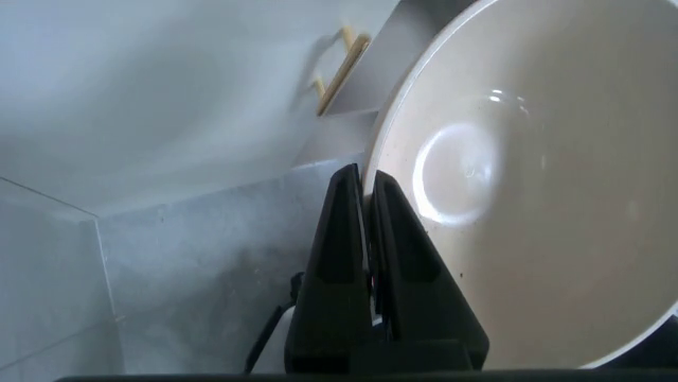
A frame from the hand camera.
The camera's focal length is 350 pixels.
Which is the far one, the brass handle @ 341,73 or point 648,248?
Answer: The brass handle @ 341,73
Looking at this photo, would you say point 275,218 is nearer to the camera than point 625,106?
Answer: Nope
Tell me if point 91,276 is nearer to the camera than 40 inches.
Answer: Yep
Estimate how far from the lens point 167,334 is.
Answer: 31.1 inches
